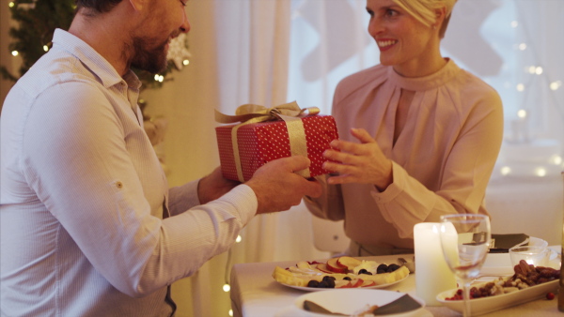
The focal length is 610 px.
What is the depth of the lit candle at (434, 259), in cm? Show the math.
Edge pixels: (433, 222), (437, 306)
Physical size ≈ 16.9 cm
Size in the image = √((437 - 433)² + (306 - 222)²) = 84 px
Depth = focal length × physical size / size in the image = 610 × 16.9 / 84 = 122.7 cm
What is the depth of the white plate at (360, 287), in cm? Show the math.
Edge pixels: (276, 283), (409, 277)
Physical size ≈ 28.1 cm
Size in the image = √((409 - 276)² + (283 - 277)²) = 133 px
Depth = focal length × physical size / size in the image = 610 × 28.1 / 133 = 128.9 cm
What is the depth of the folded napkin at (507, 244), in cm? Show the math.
Edge pixels: (490, 242), (527, 241)
Physical size ≈ 9.6 cm
Size in the image = √((527 - 490)² + (242 - 241)²) = 37 px
Depth = focal length × physical size / size in the image = 610 × 9.6 / 37 = 158.3 cm
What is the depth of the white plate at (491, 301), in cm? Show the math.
Edge pixels: (437, 301), (555, 291)
Physical size ≈ 22.6 cm
Size in the image = √((555 - 437)² + (301 - 291)²) = 118 px
Depth = focal length × physical size / size in the image = 610 × 22.6 / 118 = 116.8 cm
